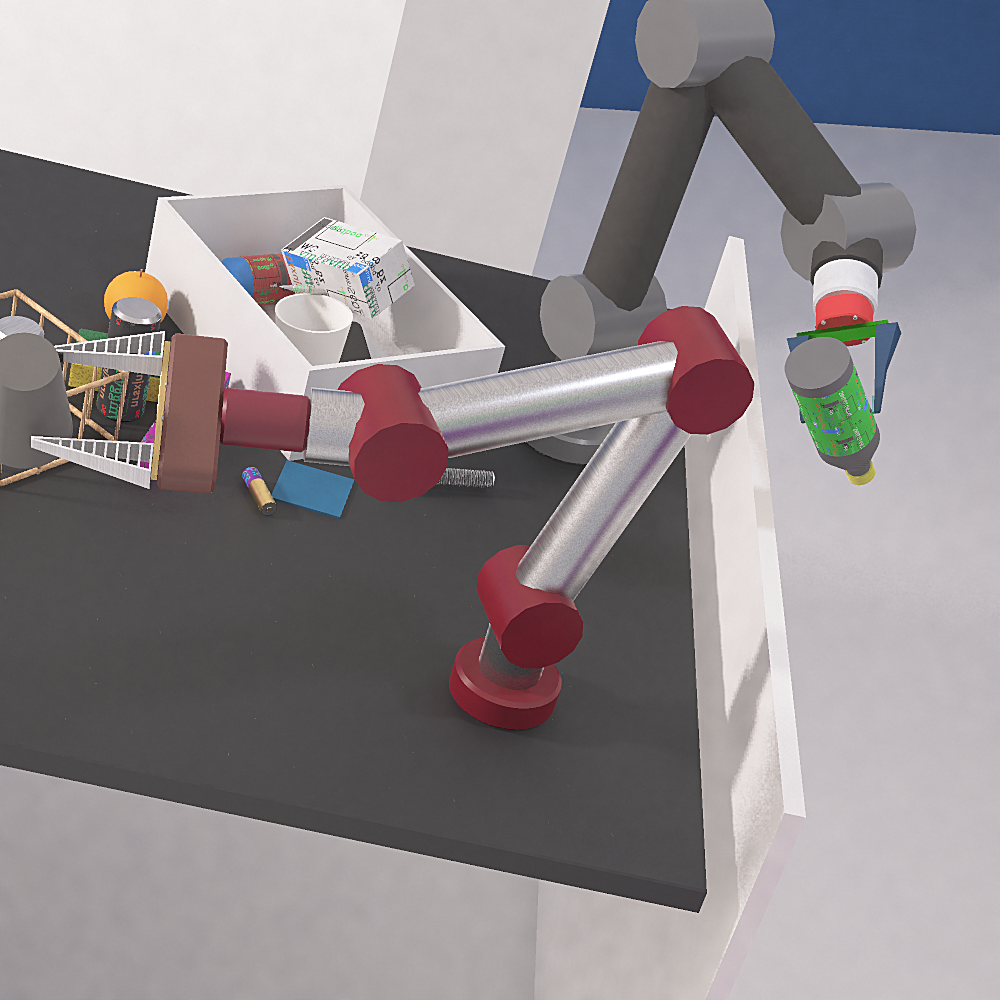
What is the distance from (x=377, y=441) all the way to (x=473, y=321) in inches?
29.53

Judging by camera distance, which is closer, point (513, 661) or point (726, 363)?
point (726, 363)

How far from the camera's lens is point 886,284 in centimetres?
525.5

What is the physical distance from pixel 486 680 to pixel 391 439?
40.1 cm

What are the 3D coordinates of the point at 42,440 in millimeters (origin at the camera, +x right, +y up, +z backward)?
(-377, 49, -1815)

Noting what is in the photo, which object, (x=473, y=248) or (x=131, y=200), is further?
(x=473, y=248)

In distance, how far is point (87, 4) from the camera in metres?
3.664

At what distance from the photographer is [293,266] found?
2594 mm

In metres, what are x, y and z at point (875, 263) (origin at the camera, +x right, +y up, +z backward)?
(0.402, 0.253, -2.359)

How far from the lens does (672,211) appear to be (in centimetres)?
243.4

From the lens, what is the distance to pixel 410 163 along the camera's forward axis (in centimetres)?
443.2

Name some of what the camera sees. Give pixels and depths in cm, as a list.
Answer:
- tile (312,489): 241.0 cm
- battery (259,491): 235.8 cm

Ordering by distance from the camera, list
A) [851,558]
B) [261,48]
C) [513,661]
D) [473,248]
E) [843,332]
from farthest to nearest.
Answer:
1. [473,248]
2. [851,558]
3. [261,48]
4. [843,332]
5. [513,661]

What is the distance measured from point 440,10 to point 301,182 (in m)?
0.623

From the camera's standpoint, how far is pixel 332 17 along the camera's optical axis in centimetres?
365.8

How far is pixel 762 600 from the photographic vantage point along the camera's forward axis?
88.26 inches

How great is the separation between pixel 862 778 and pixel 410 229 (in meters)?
1.537

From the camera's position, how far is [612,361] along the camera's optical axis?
77.02 inches
